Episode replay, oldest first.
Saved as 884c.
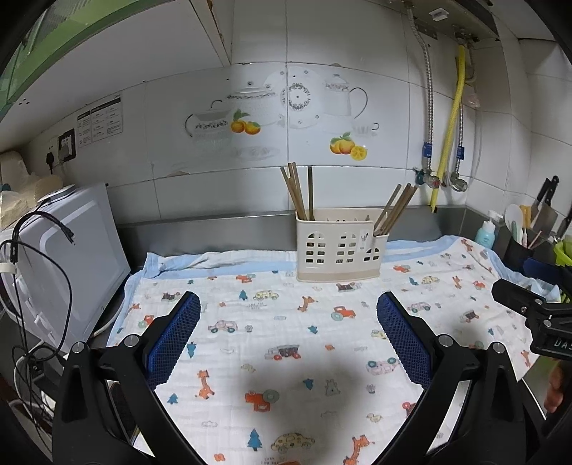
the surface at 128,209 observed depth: 470 millimetres
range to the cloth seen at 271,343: 320 millimetres
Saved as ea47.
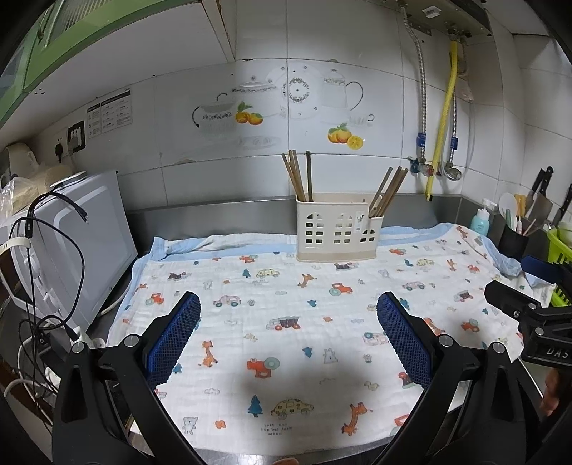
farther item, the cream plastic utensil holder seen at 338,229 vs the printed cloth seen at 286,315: the cream plastic utensil holder
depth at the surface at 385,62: 427 millimetres
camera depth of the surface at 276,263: 491 millimetres
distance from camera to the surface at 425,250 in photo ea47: 517 millimetres
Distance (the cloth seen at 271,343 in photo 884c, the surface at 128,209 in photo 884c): 490 millimetres
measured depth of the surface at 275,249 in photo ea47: 540 millimetres
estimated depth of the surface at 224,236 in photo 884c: 514 millimetres
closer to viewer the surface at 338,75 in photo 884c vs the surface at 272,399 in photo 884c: the surface at 272,399 in photo 884c
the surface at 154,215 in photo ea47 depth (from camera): 508 millimetres
